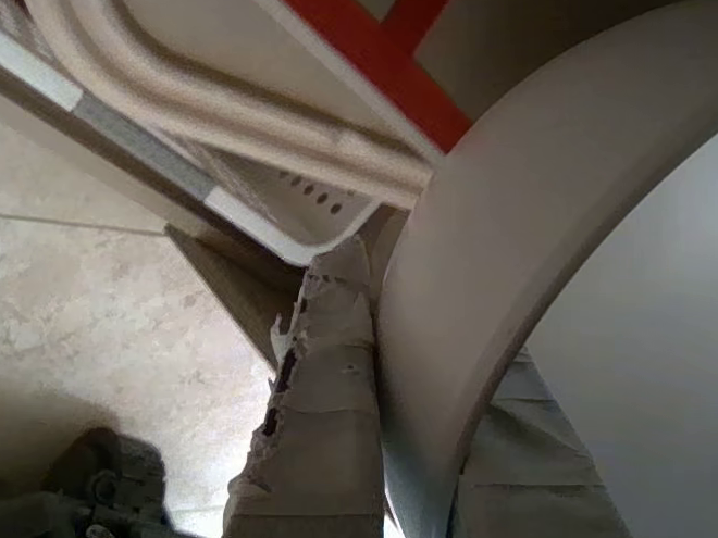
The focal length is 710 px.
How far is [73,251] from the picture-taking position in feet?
2.060

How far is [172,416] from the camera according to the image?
74.9 cm

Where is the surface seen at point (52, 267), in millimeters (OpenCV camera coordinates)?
(-276, -1, 625)

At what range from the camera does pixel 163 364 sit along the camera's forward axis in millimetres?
718

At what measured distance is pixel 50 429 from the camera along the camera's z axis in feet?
2.238

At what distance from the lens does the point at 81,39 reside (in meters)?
0.213

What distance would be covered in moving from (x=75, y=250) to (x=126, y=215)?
0.181ft

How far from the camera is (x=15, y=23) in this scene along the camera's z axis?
30.5 cm

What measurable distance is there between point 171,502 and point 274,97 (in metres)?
0.669

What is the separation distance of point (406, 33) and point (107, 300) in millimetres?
577

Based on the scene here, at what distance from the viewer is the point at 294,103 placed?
0.792ft

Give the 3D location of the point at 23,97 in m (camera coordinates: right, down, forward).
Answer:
(-0.220, -0.112, 0.460)

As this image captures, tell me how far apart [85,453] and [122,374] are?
0.089 m

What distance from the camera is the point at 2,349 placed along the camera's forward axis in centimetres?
62.9

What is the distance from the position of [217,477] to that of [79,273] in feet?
1.018

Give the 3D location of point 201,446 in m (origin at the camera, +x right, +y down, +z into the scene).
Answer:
(-0.180, 0.201, 0.784)

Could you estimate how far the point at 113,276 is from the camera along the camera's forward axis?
65.6 centimetres
